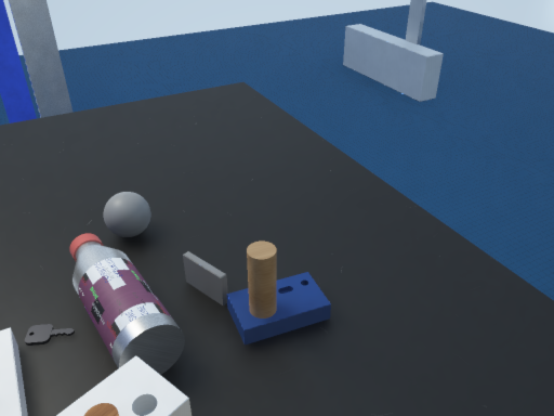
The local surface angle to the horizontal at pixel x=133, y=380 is 0°.
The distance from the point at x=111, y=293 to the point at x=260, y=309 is 5 in.
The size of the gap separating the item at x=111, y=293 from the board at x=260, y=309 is 2 in.
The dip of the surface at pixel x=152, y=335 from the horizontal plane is 90°.
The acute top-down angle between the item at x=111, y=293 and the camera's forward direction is 35°.
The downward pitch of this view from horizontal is 33°.
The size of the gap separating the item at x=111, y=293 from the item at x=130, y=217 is 1 in.
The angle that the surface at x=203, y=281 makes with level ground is 90°.
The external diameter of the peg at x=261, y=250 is 1 in.
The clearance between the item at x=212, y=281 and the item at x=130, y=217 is 3 in.
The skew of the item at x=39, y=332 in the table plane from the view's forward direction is 84°.
